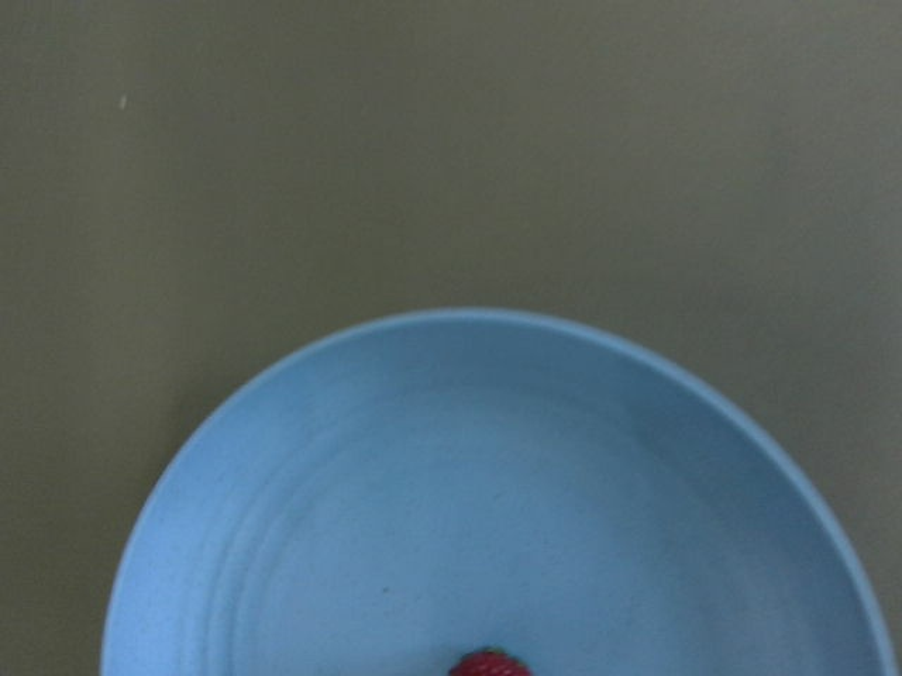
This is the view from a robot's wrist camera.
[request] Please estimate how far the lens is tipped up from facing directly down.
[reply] 12 deg.
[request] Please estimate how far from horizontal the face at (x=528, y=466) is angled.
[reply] 1 deg.
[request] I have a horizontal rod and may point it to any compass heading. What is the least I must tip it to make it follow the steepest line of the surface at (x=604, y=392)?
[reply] 27 deg.
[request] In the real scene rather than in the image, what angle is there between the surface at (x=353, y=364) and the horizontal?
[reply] 38 deg.
